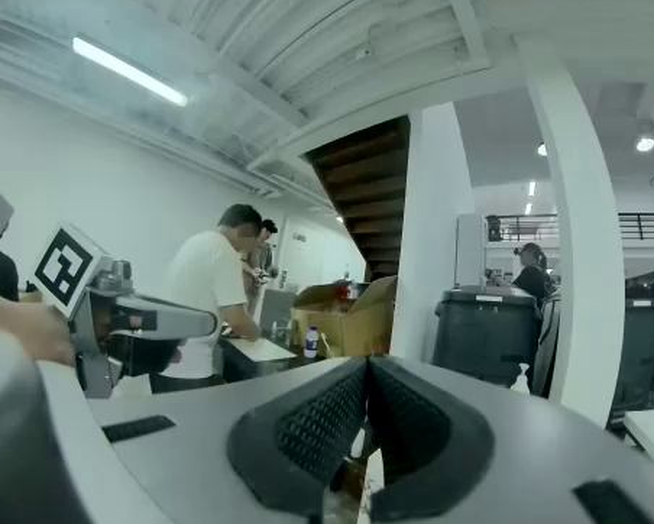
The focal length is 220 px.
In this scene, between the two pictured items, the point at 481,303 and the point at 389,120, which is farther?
the point at 389,120

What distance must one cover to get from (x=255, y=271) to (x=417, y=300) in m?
1.949

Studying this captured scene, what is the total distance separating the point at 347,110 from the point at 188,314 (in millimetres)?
1888

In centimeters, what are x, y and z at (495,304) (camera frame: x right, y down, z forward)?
(85.6, 24.4, 91.1)

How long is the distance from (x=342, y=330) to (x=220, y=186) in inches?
117.67

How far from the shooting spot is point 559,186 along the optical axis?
58.2 centimetres

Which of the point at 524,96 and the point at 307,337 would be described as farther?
the point at 524,96

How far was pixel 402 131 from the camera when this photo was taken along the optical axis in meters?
1.692

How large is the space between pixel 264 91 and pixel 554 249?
284.43 inches

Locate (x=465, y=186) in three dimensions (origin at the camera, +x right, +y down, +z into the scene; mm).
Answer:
(2005, -1111, 2645)

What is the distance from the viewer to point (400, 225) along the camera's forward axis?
2594 millimetres

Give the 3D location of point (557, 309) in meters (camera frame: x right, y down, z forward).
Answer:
(1.344, 0.329, 0.847)

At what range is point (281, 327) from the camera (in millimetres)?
1618

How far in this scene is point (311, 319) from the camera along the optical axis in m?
1.320

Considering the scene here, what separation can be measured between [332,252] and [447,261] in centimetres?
298.8

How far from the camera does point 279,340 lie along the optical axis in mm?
1531

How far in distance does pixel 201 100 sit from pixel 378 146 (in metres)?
2.009

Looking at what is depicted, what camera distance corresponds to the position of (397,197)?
2390 millimetres

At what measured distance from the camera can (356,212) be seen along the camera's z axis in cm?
279.6

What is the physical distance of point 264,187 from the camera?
320.3cm

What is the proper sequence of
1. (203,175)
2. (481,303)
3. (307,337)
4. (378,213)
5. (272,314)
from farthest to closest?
(203,175) → (378,213) → (272,314) → (307,337) → (481,303)

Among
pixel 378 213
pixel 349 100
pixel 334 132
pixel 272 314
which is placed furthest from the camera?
pixel 378 213

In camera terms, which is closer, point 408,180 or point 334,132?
point 408,180
